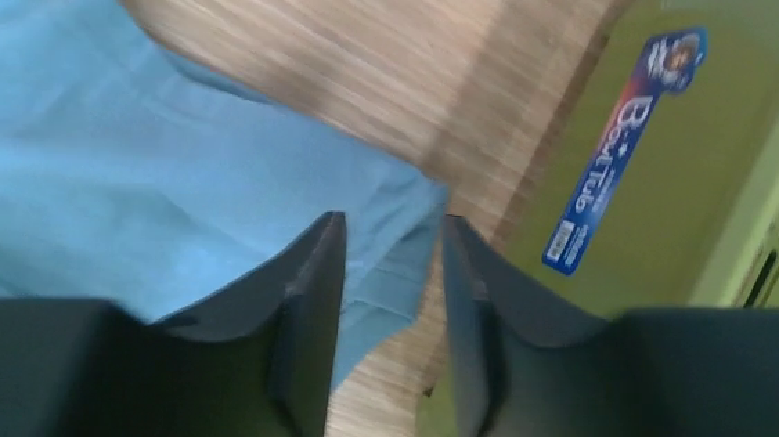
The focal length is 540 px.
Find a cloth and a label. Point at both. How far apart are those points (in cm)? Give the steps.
Cloth: pixel (126, 174), depth ≈ 26.1 cm
Label: pixel (670, 60), depth ≈ 23.8 cm
Gap in the image plane ≈ 25.7 cm
Depth gap = 26.1 − 23.8 = 2.3 cm
Straight-line distance = √(gap in the image plane² + depth gap²) = √(25.7² + 2.3²) = 25.8 cm
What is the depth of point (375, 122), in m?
0.294
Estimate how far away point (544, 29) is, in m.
0.319
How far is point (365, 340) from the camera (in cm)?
30.1
